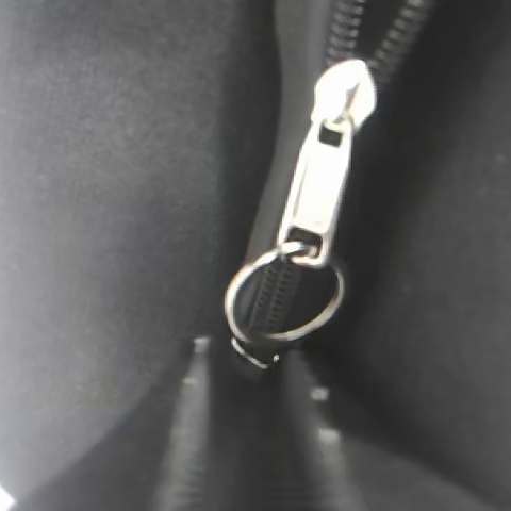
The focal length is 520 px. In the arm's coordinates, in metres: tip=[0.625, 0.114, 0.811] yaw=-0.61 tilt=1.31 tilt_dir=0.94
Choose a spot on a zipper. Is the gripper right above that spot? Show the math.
Zipper: pixel (362, 61)
Spot straight below the gripper: (248, 392)
Error right in the picture: about 0.009 m
Error up in the picture: about 0.004 m
Picture right, in the arm's axes = (cos(yaw), sin(yaw)) = (cos(-0.61), sin(-0.61)) = (0.820, -0.573)
Picture up, in the arm's axes = (-sin(yaw), cos(yaw)) = (0.573, 0.820)
Move = error right * picture right + error up * picture up = 0.009 * (0.820, -0.573) + 0.004 * (0.573, 0.820) = (0.010, -0.002) m
Target = tip + move = (0.625, 0.114) + (0.010, -0.002) = (0.635, 0.112) m
Length of the move = sqrt(0.010^2 + (-0.002)^2) = 0.010 m
Lined up (within 0.02 m)? 0.010 < 0.02, so yes
